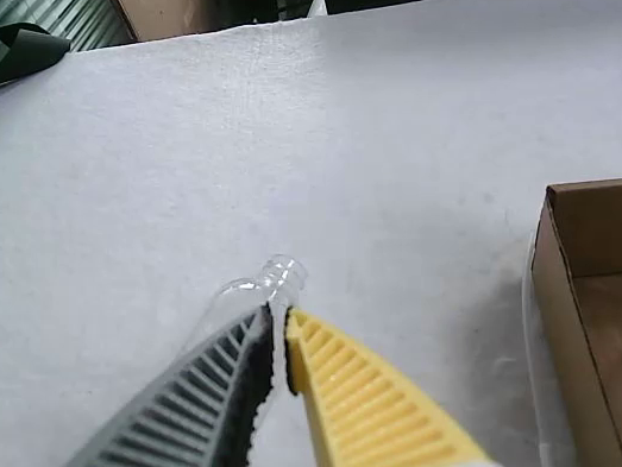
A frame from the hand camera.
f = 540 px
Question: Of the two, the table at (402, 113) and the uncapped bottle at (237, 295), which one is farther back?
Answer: It would be the table.

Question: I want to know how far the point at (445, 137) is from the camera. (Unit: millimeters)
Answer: Somewhere near 316 millimeters.

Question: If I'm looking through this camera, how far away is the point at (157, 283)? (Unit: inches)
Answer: I'd estimate 10.7 inches.

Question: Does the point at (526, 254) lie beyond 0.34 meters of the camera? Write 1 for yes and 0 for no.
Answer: 0

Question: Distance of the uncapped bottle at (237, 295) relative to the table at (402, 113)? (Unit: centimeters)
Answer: They're about 16.2 centimeters apart.

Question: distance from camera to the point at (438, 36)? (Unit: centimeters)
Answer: About 39.4 centimeters from the camera.

